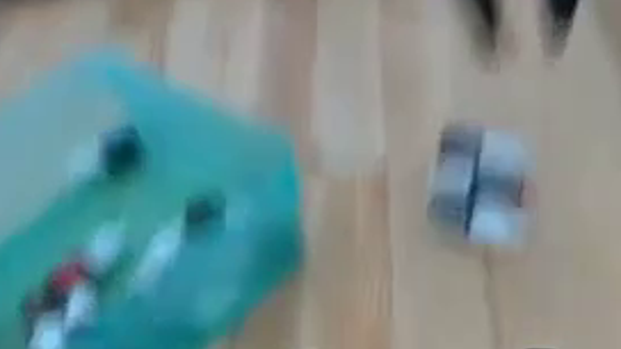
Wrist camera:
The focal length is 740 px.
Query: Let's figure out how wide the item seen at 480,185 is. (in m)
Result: about 0.046 metres
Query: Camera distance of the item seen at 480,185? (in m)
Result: about 0.371 metres
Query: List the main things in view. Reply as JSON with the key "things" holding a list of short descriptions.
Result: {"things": ["large see-through container or bag", "blurry small items inside it", "small blocky object on its own at the right", "two dark tips at the top edge", "floor or tabletop surface"]}
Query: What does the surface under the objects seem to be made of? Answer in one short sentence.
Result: It seems to be made of wood, or something with a wood look.
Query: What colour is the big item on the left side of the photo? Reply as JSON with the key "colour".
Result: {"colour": "teal"}
